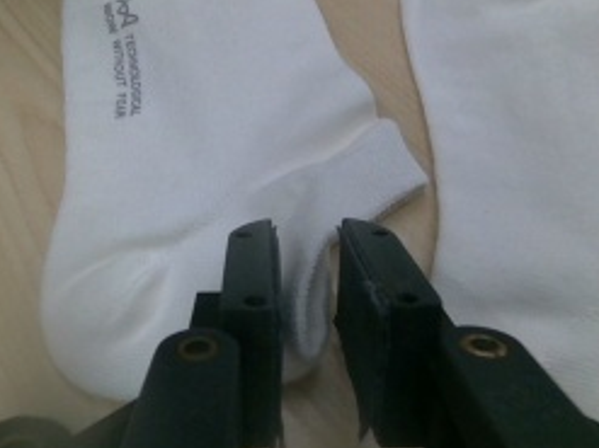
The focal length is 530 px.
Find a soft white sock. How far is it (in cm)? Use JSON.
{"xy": [229, 134], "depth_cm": 13.7}
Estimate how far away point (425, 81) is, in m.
0.151
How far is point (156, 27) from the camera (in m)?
0.162
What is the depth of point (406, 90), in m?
0.150
